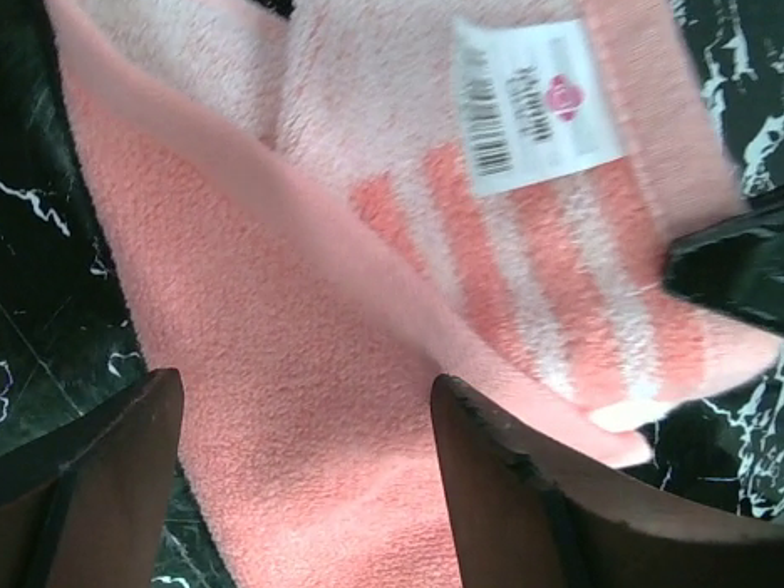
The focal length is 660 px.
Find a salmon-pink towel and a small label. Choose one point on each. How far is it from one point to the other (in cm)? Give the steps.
Salmon-pink towel: at (314, 260), depth ≈ 15.0 cm
Small label: at (536, 123), depth ≈ 13.5 cm
Difference in the image plane ≈ 5.4 cm
Depth difference = 15.0 − 13.5 = 1.5 cm
Total distance = √(difference in the image plane² + depth difference²) = √(5.4² + 1.5²) = 5.6 cm
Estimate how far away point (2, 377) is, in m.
0.16
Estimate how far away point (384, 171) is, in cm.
14.8
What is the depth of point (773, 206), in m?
0.12
